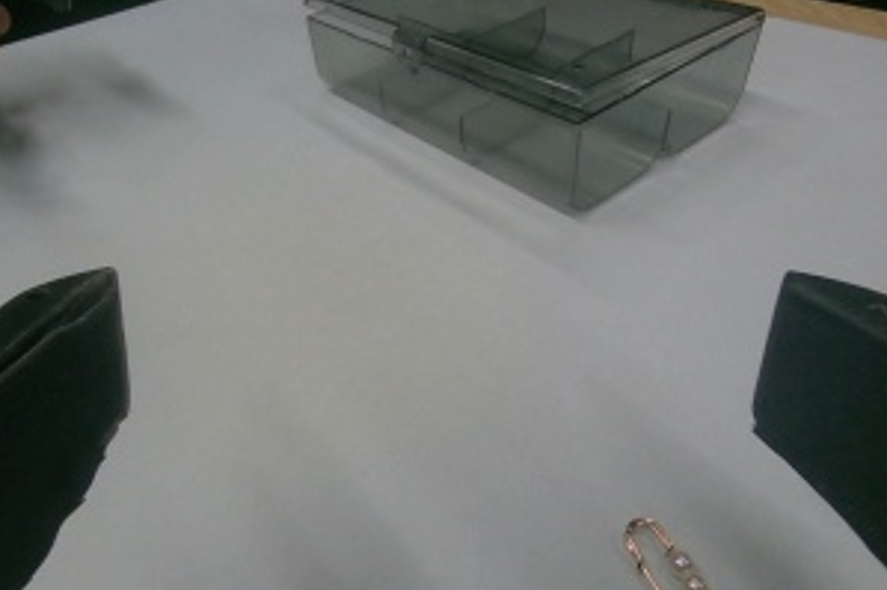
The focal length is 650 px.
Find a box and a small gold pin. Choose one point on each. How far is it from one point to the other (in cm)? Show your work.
Box: pixel (541, 31), depth ≈ 36.5 cm
Small gold pin: pixel (686, 576), depth ≈ 14.9 cm
Difference in the image plane ≈ 20.4 cm
Depth difference = 36.5 − 14.9 = 21.6 cm
Distance = √(difference in the image plane² + depth difference²) = √(20.4² + 21.6²) = 29.7 cm
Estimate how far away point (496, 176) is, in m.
0.284
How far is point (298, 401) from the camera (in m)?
0.202
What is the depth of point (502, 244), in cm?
25.0
